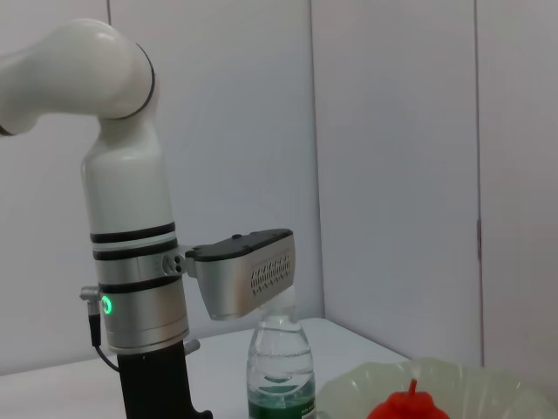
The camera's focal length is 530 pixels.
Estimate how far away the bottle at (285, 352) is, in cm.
45.3
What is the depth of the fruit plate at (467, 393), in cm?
52.7
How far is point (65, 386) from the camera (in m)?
0.71
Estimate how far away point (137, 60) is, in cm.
36.1
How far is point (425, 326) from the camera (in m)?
0.73
